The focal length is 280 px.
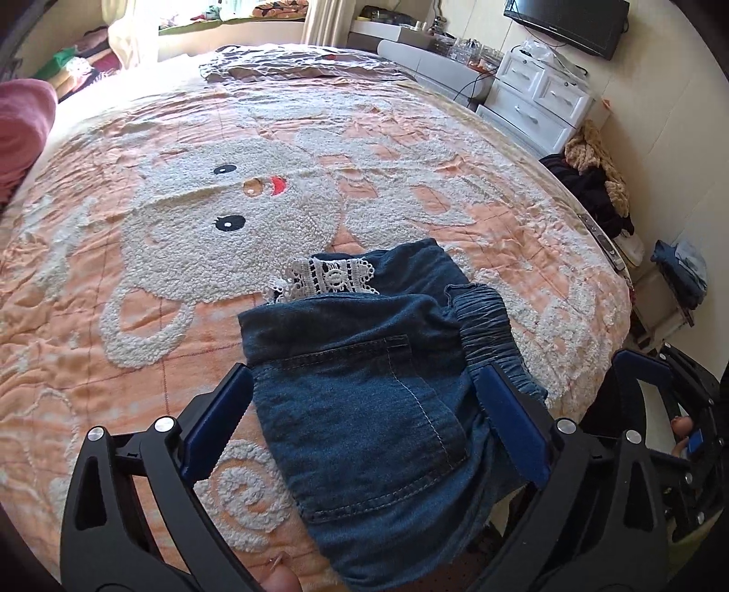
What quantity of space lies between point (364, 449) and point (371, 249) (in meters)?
0.181

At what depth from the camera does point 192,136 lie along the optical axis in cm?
34.5

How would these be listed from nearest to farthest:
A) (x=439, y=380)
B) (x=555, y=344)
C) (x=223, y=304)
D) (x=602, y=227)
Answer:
(x=439, y=380) < (x=223, y=304) < (x=555, y=344) < (x=602, y=227)

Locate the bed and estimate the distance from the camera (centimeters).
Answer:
(182, 319), 18.2 centimeters

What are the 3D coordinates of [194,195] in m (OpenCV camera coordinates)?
(-0.192, -0.108, 0.262)

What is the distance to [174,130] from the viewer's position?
1.161ft

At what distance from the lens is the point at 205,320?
187 millimetres

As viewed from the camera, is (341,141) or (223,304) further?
(341,141)

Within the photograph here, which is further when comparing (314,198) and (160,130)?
(160,130)

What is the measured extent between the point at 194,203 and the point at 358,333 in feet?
0.780

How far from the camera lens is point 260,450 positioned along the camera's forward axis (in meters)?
0.142

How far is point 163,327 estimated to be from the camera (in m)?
0.175

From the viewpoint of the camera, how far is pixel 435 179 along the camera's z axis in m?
0.374

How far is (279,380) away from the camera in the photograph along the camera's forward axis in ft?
0.498

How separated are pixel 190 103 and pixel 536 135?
1415 mm

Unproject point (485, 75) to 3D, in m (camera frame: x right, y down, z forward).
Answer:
(0.669, -1.191, 1.101)

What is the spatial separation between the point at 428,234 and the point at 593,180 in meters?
1.078

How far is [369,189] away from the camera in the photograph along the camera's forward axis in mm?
325
